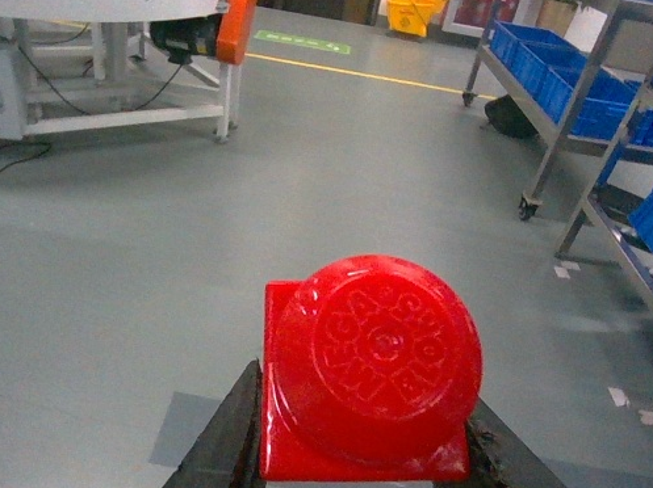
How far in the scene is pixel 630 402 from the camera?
58.27 inches

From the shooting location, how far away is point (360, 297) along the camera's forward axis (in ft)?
0.250

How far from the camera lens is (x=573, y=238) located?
6.697 feet

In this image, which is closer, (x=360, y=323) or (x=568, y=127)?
(x=360, y=323)

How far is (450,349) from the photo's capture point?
2.90 inches

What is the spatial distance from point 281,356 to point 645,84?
1999 millimetres

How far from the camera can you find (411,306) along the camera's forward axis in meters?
0.076

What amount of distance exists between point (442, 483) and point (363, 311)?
0.032 metres

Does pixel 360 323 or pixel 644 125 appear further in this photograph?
pixel 644 125

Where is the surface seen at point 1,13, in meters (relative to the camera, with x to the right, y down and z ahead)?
(-0.971, -0.691, 1.550)

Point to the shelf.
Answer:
[594, 74]

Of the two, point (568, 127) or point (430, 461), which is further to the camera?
point (568, 127)

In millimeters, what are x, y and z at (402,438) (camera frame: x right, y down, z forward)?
(10, 26, 69)

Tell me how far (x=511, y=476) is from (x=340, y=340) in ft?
0.094

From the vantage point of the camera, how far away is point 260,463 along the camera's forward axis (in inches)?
2.90

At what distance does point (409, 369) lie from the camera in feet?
0.236

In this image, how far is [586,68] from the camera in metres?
1.967

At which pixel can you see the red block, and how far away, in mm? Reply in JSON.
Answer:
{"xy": [371, 366], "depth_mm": 70}
